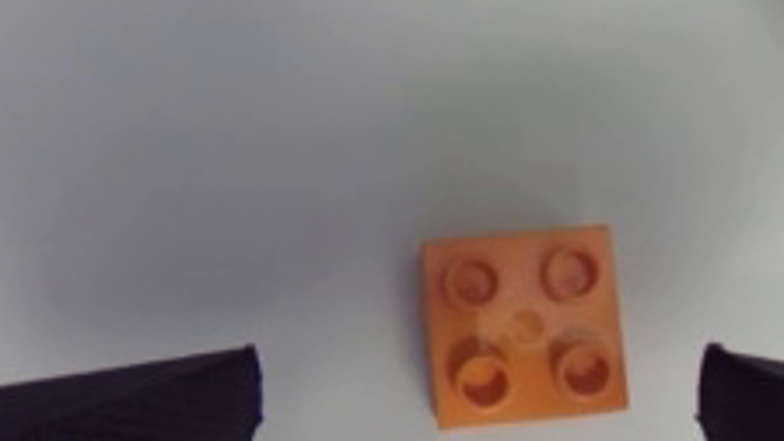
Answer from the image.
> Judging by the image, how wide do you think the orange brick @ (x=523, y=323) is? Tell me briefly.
For the orange brick @ (x=523, y=323), the width is 3.2cm.
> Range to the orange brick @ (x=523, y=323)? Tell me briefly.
Seen from the camera, the orange brick @ (x=523, y=323) lies at a depth of 12.6cm.
